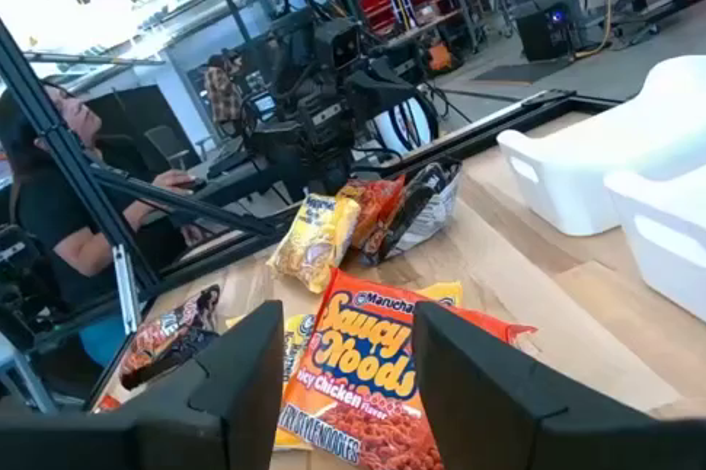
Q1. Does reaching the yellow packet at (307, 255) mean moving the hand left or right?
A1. left

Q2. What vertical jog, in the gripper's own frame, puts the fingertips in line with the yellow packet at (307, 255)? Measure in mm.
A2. down by 155 millimetres

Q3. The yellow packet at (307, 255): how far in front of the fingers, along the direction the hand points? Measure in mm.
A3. 413 millimetres

